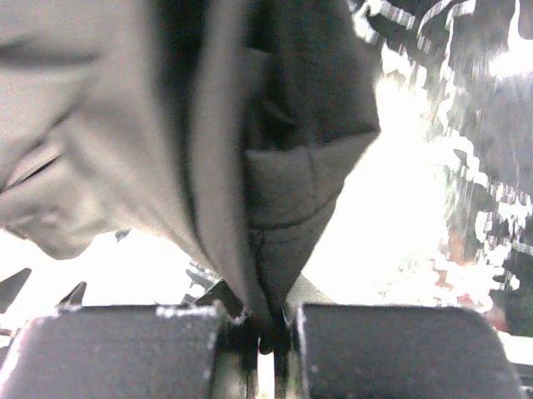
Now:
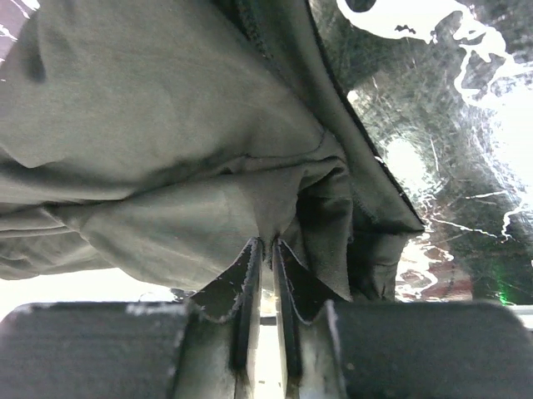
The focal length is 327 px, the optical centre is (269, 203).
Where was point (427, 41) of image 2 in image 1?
out of view
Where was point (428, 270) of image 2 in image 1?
[487, 293]
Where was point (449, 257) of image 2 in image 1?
[515, 282]
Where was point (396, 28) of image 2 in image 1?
out of view
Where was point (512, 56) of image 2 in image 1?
out of view
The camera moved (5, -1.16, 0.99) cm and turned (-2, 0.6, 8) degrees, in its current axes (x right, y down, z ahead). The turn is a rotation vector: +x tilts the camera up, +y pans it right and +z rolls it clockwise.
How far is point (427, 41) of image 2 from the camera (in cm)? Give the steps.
Same point in image 1: out of view, so can't triangulate
Estimated depth: about 10.0 cm
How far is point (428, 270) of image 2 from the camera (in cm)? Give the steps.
Same point in image 1: (487, 293)
Lens distortion: small
With the camera's turn undone = (487, 293) rotated by (2, -0.6, -8) degrees = (490, 250)
Disparity in x = 490 - 428 = 62 px
Pixels from centre = 490 - 269 = 221 px
Depth = (focal length * move right - pixels from centre * move ahead) / disparity = (327 * 5 - 221 * 0.99) / 62 = (1635 - 218.79) / 62 = 1416.21 / 62 = 22.8 cm
